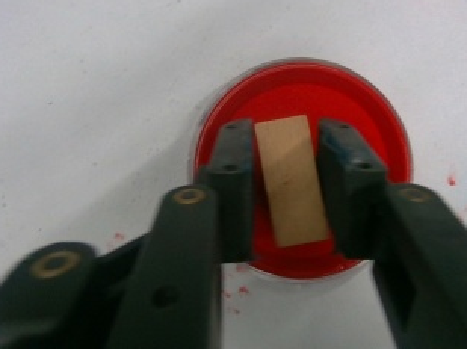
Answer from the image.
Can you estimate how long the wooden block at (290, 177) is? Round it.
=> 4 centimeters
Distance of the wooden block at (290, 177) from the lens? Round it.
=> 10 centimeters
